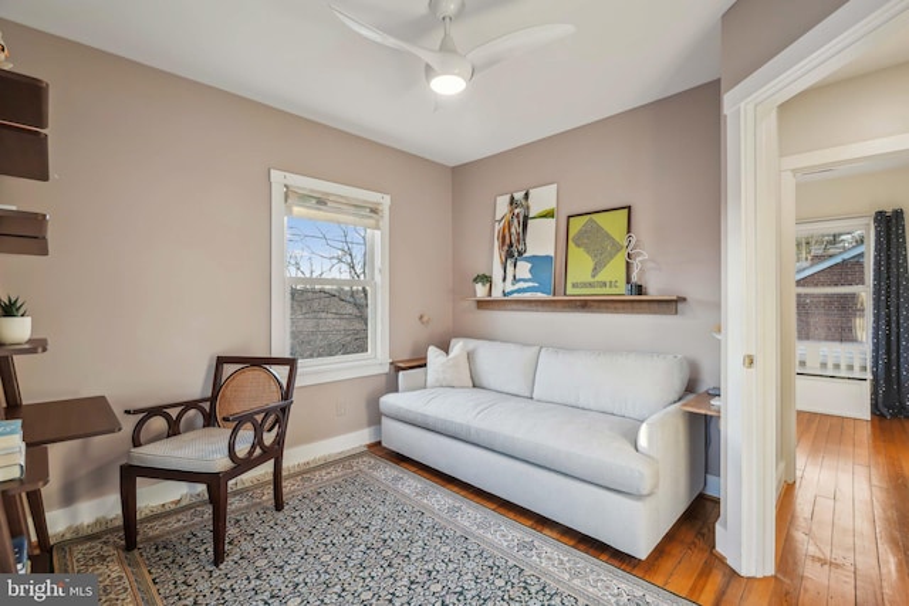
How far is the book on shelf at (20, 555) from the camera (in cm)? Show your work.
Opposite edges: (19, 536), (24, 574)
True span ≈ 13.4 cm
Span in pixels = √((24 − 19)² + (574 − 536)²) = 38 px
Focal length ≈ 410 px
Depth = focal length × true span / span in pixels = 410 × 13.4 / 38 = 144.6 cm
